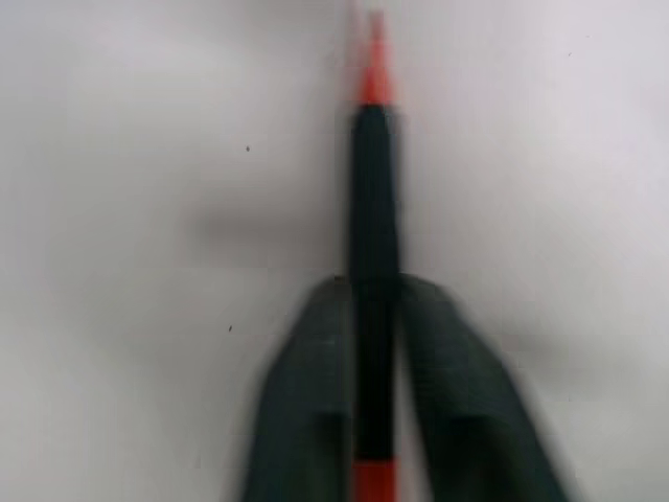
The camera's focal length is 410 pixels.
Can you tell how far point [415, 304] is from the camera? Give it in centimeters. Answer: The camera is 8.0 centimeters from point [415, 304].
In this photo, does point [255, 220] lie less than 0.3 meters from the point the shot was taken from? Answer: yes
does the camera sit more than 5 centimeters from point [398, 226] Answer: yes
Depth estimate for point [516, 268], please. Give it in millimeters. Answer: It's 110 millimeters away.
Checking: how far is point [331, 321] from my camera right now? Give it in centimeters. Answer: Close to 7.4 centimeters.
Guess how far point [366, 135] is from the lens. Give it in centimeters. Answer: I'd estimate 9.8 centimeters.
